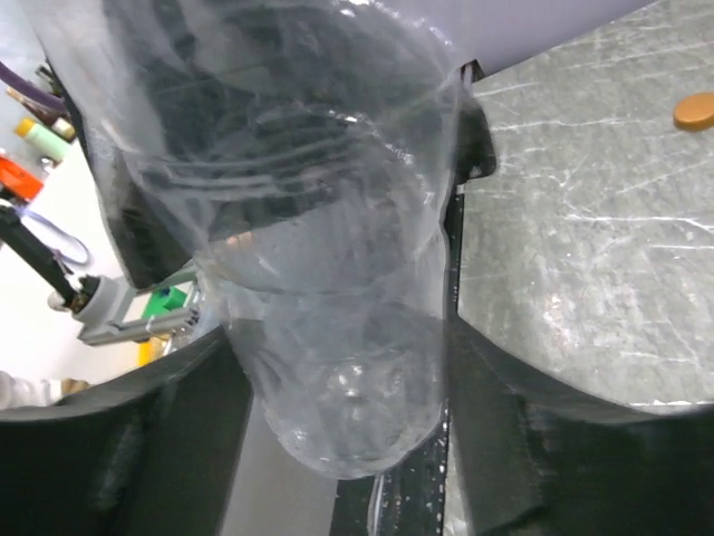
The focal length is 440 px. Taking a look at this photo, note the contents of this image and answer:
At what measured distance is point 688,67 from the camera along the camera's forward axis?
46.6cm

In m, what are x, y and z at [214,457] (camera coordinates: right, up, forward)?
(-0.037, -0.046, 0.106)

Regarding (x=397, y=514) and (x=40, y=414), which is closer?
(x=40, y=414)

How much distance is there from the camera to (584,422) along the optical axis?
4.9 centimetres

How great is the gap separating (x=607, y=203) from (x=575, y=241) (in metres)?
0.051

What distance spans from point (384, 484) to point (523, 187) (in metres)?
0.357

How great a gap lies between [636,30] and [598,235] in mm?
307

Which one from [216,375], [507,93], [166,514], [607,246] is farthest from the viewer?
[507,93]

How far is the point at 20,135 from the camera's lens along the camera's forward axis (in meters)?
2.163

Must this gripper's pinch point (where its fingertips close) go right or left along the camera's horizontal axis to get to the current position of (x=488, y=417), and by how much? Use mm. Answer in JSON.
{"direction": "right", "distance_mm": 30}

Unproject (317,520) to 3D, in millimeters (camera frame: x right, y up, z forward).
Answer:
(-48, -256, 437)

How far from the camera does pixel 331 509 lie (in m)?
0.434

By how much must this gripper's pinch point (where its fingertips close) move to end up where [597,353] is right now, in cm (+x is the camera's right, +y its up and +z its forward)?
(20.2, -5.6, 22.0)

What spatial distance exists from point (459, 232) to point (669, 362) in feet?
0.852

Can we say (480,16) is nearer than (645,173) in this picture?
No

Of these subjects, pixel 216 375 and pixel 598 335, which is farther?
pixel 598 335

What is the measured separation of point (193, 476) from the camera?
0.306 feet

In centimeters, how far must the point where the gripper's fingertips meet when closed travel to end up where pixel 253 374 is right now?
3.8

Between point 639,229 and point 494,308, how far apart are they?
0.499 ft

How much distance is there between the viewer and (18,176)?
80.88 inches

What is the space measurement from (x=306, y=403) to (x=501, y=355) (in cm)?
5.8

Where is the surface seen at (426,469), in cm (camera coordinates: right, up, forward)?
(5.7, -18.7, 40.2)

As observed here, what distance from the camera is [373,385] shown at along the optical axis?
0.127m

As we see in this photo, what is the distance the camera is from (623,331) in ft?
1.205

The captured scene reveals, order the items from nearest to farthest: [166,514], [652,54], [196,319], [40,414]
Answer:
[40,414] < [166,514] < [652,54] < [196,319]

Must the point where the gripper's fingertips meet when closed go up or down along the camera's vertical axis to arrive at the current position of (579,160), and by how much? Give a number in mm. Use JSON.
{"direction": "up", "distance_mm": 136}

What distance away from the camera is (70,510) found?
0.060 meters
